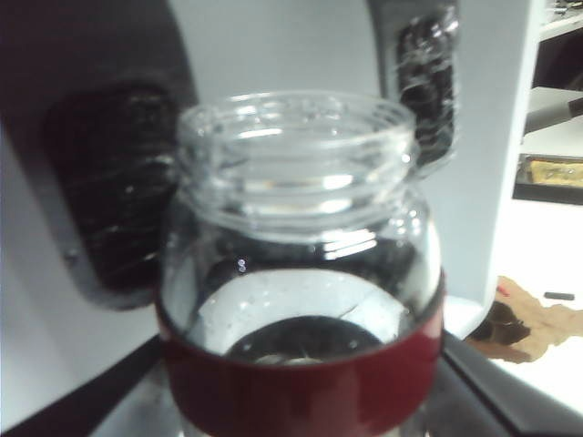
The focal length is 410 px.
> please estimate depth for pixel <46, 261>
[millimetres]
105
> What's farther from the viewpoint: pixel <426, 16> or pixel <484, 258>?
pixel <484, 258>
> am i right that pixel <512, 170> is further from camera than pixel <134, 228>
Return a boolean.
True
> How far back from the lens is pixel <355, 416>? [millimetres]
73
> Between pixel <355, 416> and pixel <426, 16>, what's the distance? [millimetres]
149
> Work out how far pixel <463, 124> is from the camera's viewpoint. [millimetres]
205
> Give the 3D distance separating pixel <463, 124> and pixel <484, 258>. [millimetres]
81
